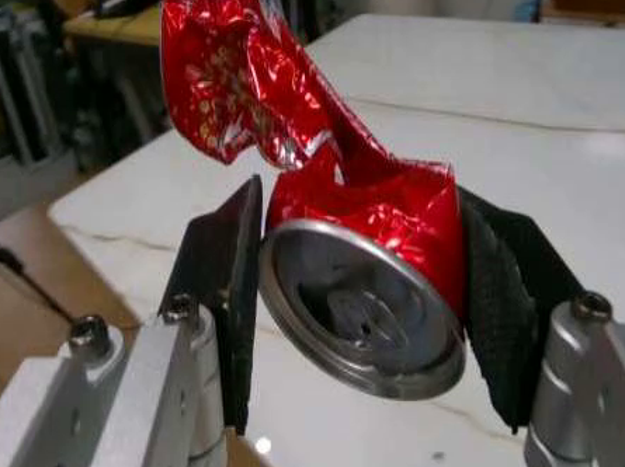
which is deeper the surface at (115,107) or the surface at (226,149)
surface at (115,107)
How far is the surface at (327,282) from me, looking through this camera in cm?
12.1
Of the surface at (507,159) and the surface at (127,101), which one is farther from the camera?
surface at (127,101)
Tell me the distance between the surface at (127,101) and the surface at (327,282). [cm]
234.7
Which lies at a shorter distance from the camera: the surface at (256,126) or the surface at (375,407)?
surface at (256,126)
how far away is the surface at (375,407) from the surface at (226,149)
[cm]
24.6
